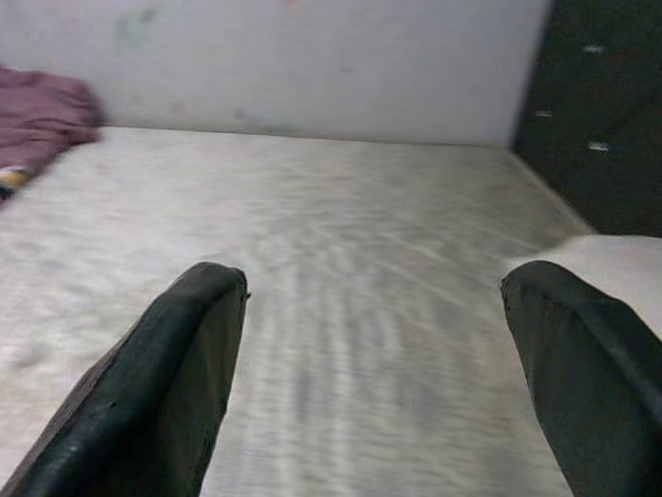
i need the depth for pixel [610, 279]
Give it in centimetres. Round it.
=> around 58 centimetres
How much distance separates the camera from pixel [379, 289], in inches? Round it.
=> around 29 inches
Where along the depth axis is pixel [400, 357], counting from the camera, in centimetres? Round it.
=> around 62 centimetres
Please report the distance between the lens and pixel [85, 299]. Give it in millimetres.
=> around 690 millimetres
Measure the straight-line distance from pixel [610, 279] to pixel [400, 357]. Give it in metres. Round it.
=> around 0.29 metres
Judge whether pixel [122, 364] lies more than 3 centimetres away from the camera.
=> yes
